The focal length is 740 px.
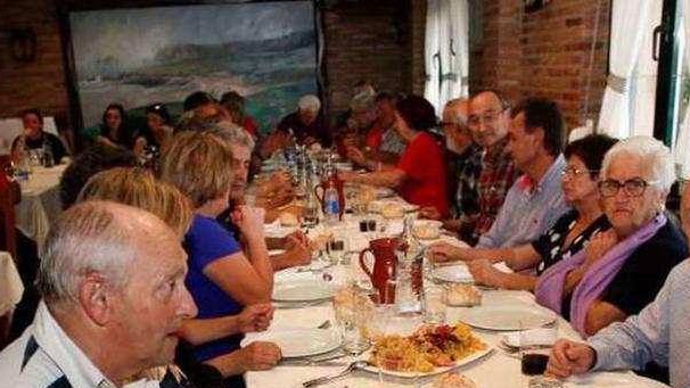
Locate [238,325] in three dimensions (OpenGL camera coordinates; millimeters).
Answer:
(-304, -377, -2106)

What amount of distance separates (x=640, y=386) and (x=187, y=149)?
146cm

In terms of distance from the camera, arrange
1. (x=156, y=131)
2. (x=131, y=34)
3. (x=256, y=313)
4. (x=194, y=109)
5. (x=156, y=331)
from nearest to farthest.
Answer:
(x=156, y=331) < (x=256, y=313) < (x=194, y=109) < (x=156, y=131) < (x=131, y=34)

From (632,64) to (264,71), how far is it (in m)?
6.24

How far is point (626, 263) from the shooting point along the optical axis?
7.10 feet

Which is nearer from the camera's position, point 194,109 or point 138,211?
point 138,211

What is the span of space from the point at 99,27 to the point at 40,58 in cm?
83

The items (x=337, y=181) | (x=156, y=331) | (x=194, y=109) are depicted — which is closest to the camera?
(x=156, y=331)

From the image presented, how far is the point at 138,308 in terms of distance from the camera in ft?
3.81

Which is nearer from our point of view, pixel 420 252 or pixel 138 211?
pixel 138 211

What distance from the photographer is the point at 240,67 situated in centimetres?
970

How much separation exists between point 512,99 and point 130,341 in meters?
4.65

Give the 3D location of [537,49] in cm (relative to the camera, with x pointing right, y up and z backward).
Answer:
(130, 97, -497)

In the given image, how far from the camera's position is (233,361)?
187 cm

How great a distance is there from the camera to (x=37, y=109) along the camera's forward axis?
9311 mm

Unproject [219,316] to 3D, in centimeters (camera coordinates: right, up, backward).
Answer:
(-38, -38, -225)

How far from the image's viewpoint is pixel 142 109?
9658 mm

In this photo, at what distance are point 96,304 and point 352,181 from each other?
3822 mm

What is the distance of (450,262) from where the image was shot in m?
2.87

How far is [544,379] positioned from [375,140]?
513cm

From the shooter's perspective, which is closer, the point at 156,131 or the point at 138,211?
the point at 138,211

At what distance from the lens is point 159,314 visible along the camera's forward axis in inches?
46.6

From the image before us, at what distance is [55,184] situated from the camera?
247 inches
